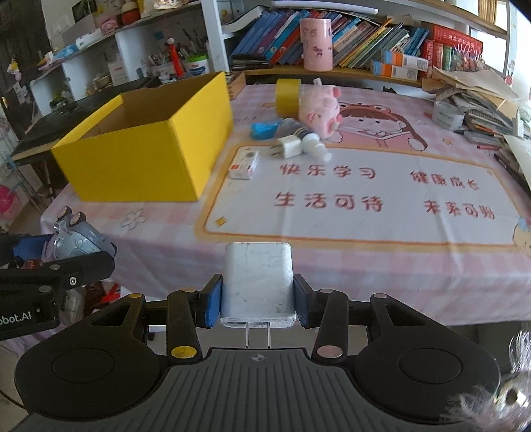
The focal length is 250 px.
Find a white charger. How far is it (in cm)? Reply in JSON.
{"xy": [258, 286], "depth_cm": 12.5}
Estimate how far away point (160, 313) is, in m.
0.08
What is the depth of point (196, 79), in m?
0.38
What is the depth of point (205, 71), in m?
0.72
